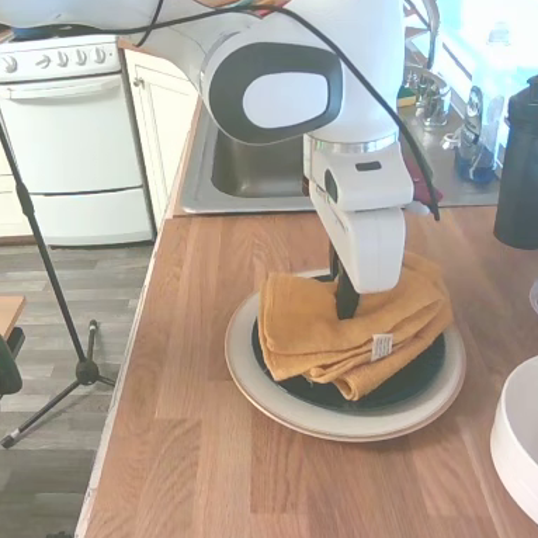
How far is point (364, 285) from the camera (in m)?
0.469
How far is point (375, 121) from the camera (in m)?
0.465
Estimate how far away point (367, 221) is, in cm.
45.5
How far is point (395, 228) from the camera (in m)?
0.453
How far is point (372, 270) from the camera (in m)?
0.463
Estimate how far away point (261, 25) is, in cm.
44.2
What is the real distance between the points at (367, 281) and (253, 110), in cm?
17.7
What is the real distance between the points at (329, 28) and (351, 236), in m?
0.169
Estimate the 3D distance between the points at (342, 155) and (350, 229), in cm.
6.8
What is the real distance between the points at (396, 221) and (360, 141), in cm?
7.5
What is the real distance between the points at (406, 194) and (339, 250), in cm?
10.2
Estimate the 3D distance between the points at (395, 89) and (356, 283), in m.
0.168
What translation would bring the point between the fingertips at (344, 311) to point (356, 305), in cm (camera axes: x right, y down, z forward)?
0.7, -0.9, -1.8
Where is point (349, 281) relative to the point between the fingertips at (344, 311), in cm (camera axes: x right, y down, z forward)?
-0.7, -3.9, -4.2
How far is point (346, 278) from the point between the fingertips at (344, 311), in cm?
6.2
